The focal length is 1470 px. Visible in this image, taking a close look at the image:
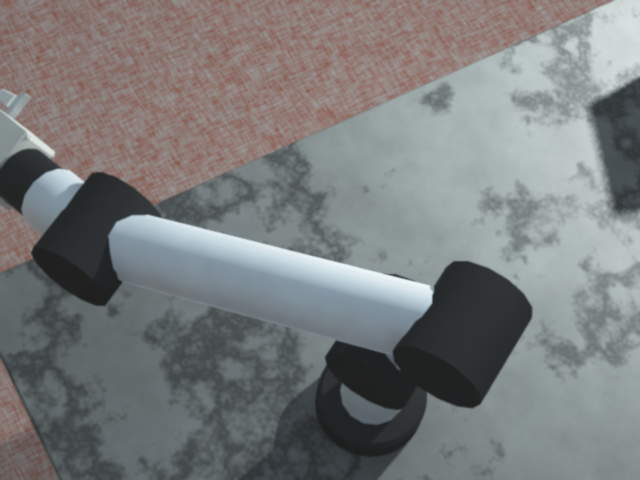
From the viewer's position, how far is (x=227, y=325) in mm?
1393

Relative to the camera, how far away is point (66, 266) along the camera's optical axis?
47.13 inches

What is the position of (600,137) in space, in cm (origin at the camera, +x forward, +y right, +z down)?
(151.0, 28.9, -10.6)

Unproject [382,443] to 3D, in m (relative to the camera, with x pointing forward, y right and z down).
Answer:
(1.321, 0.056, 0.183)

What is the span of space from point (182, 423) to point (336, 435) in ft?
0.471

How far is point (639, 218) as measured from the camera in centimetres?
147.4

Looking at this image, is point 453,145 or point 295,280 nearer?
point 295,280

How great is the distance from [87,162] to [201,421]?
46.98 inches

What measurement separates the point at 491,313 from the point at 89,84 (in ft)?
5.142

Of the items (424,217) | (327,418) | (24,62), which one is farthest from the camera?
(24,62)

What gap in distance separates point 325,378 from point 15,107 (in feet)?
1.226

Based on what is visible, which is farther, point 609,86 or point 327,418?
point 609,86

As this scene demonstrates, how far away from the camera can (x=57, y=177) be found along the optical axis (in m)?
1.248

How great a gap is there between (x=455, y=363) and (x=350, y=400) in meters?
0.245

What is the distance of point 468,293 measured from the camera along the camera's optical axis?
43.28 inches

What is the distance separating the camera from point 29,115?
98.44 inches

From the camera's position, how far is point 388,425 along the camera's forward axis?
1327 mm

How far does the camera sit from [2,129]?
129.4cm

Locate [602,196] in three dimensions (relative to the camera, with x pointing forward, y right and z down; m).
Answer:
(1.482, 0.286, -0.044)

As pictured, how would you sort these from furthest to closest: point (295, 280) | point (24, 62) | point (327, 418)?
point (24, 62) → point (327, 418) → point (295, 280)

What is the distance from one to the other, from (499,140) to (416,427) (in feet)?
1.095

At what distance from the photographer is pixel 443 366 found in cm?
108.4
